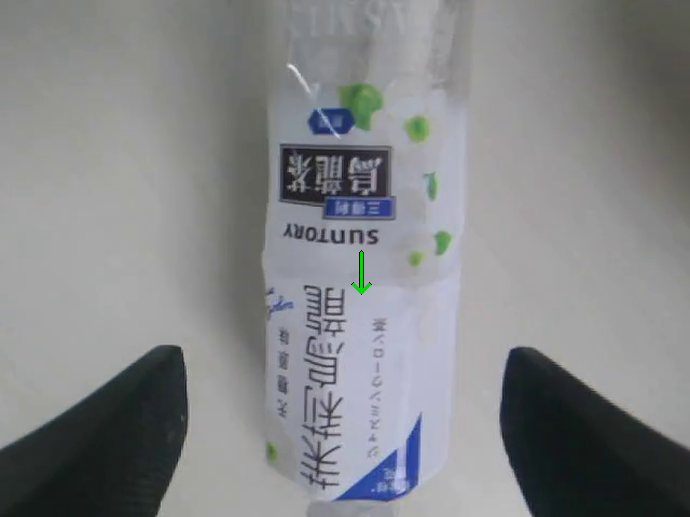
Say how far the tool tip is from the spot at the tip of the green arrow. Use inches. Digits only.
1.1

